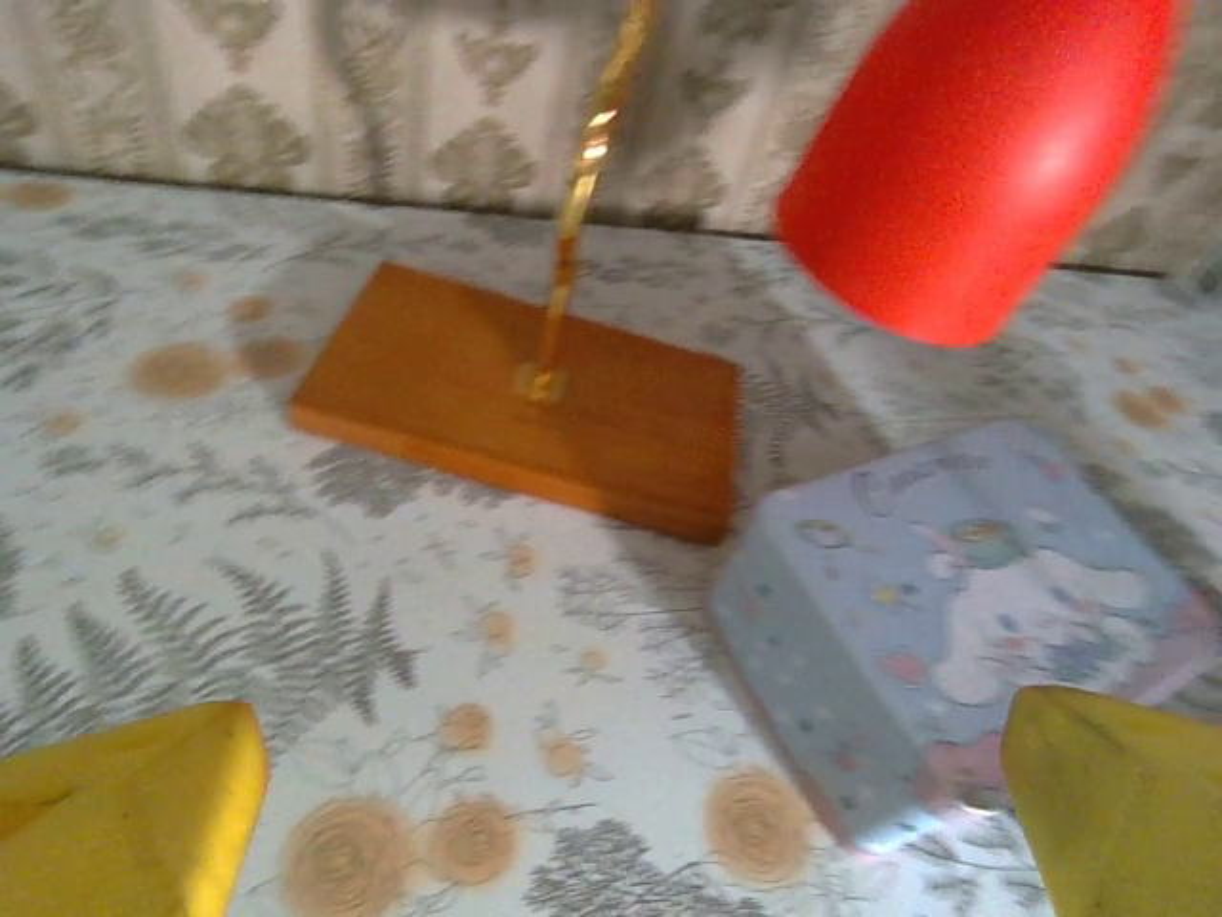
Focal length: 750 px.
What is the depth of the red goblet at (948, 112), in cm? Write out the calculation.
Physical size ≈ 7.5 cm
Endpoints: (863, 58), (1098, 208)
Apparent size = √((1098 - 863)² + (208 - 58)²) = 279 px
Distance = focal length × physical size / apparent size = 750 × 7.5 / 279 = 20.2 cm
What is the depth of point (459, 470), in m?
0.350
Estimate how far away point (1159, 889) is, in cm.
6.8
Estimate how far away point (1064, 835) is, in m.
0.082
